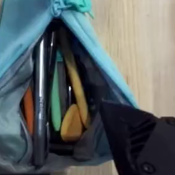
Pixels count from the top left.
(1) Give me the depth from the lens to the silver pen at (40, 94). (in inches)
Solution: 8.7 inches
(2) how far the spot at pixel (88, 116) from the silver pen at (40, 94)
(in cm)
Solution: 5.4 centimeters
